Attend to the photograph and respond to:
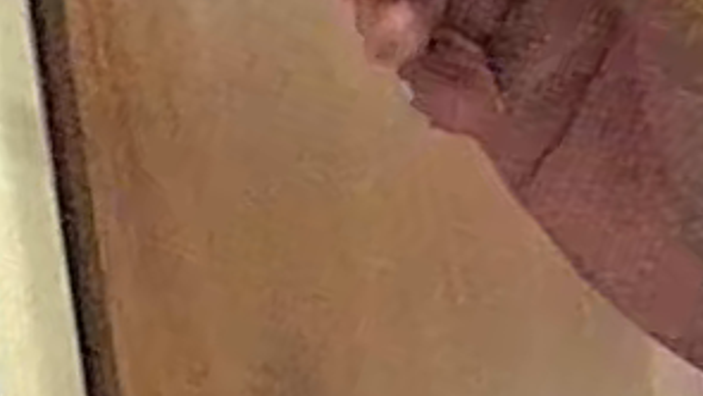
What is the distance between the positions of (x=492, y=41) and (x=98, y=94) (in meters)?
0.08

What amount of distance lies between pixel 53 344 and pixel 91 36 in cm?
6.4

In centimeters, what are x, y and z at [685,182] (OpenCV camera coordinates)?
(6.4, -0.3, 26.8)

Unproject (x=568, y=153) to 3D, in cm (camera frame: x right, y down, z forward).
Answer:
(4.7, -1.0, 30.2)

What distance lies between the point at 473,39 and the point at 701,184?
6.1cm

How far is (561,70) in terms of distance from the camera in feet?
0.98

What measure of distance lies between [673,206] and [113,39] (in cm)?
11.9

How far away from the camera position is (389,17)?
0.841ft

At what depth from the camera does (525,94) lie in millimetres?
300

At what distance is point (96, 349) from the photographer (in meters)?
0.29

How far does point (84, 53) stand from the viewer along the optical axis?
279 millimetres

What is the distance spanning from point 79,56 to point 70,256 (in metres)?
0.04

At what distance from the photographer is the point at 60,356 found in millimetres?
288

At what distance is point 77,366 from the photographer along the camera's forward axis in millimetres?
292

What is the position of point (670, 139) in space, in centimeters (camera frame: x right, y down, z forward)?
(6.1, -1.1, 26.4)

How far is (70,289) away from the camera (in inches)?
11.38

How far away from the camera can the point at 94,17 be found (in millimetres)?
280
